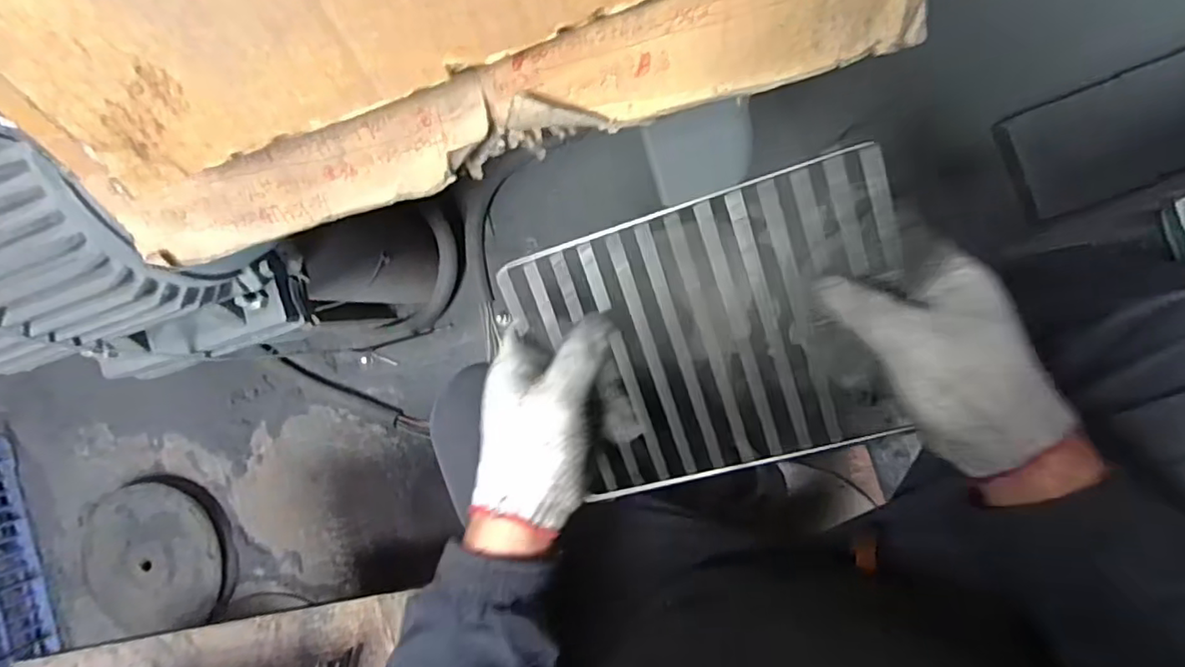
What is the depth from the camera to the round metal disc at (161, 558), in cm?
111.8
